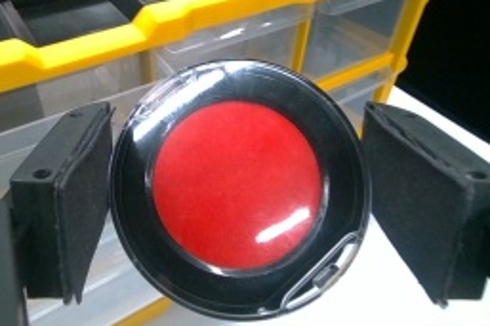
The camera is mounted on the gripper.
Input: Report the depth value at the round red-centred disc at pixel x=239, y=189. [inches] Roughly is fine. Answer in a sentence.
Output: The round red-centred disc at pixel x=239, y=189 appears at a camera distance of 3 in.
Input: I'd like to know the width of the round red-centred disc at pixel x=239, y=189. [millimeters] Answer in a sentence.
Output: To grasp the round red-centred disc at pixel x=239, y=189, the gripper must open about 34 mm.
